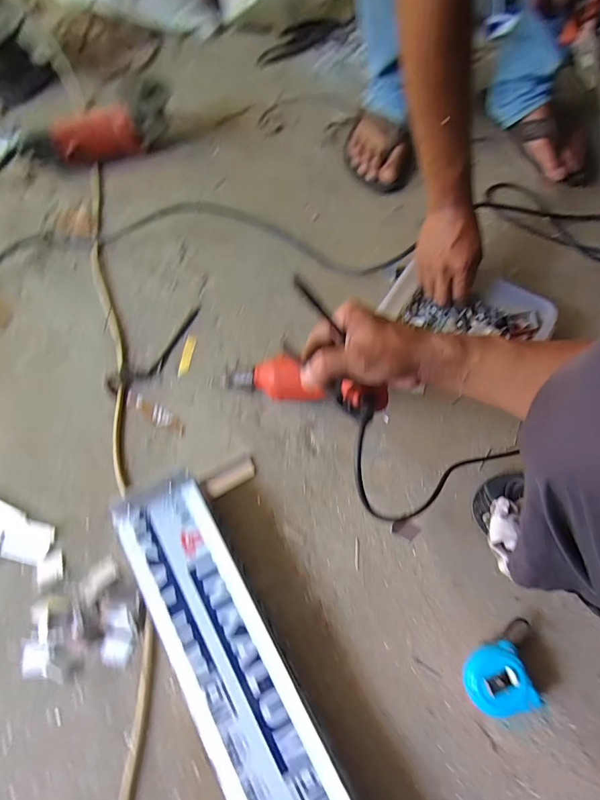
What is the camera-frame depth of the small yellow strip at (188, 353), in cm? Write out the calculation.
Opposite edges: (192, 335), (180, 377)
Actual size parallel to the image plane ≈ 6.5 cm
Size in pixels = sqrt((192 - 180)^2 + (377 - 335)^2) = 44 px
Focal length ≈ 420 px
Depth = focal length * actual size / size in pixels = 420 * 6.5 / 44 = 62.0 cm
